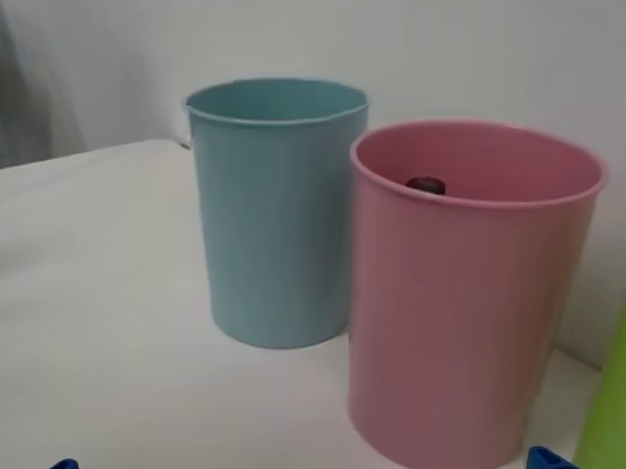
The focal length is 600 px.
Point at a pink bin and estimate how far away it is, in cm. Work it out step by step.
Pixel: (465, 306)
Edge pixels: (352, 296), (565, 300)
Apparent size = sqrt((565 - 352)**2 + (300 - 296)**2) = 213 px
Real size ~ 13.9 cm
Depth = focal length * real size / apparent size = 600 * 13.9 / 213 = 39.2 cm
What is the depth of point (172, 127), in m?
1.095
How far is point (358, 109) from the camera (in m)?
0.486
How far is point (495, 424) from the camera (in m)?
0.419
